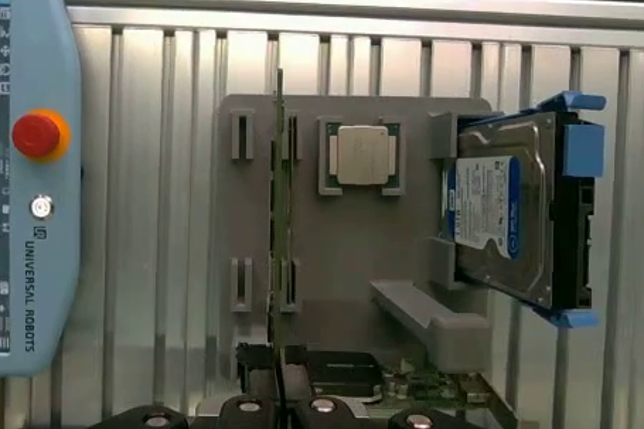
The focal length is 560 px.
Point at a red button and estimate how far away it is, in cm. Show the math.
Position in the image: (36, 132)
Edge pixels: (19, 119), (51, 151)
Apparent size = sqrt((51 - 19)^2 + (151 - 119)^2) = 45 px
True size: about 2.9 cm
Distance = focal length * true size / apparent size = 560 * 2.9 / 45 = 36.1 cm
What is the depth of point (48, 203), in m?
0.388
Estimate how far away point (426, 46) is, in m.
0.437
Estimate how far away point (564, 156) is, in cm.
27.7
